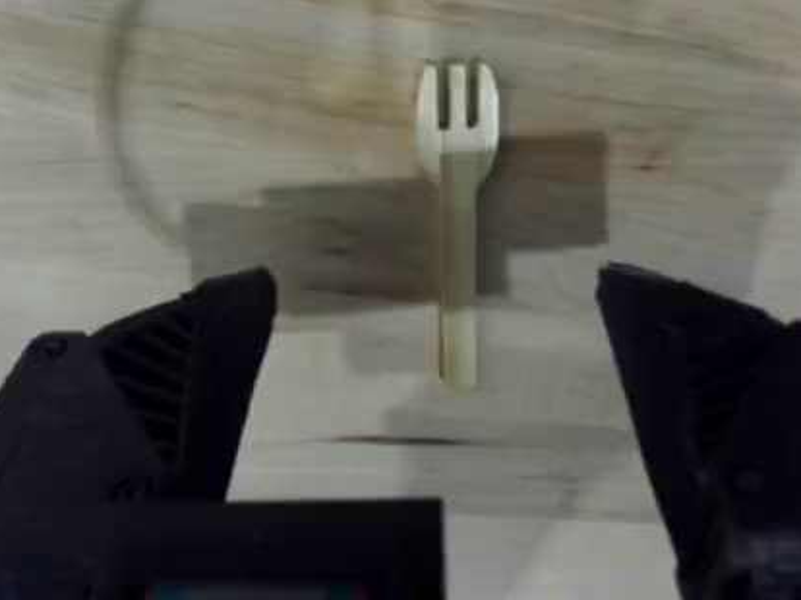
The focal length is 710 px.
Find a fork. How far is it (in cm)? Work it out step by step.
Pixel: (455, 221)
Endpoints: (457, 60), (457, 386)
Apparent size = 386 - 60 = 326 px
Physical size ≈ 11.4 cm
Distance from the camera = focal length * physical size / apparent size = 710 * 11.4 / 326 = 24.8 cm
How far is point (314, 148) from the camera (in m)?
0.22
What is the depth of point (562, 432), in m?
0.27
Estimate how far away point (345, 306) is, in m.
0.24
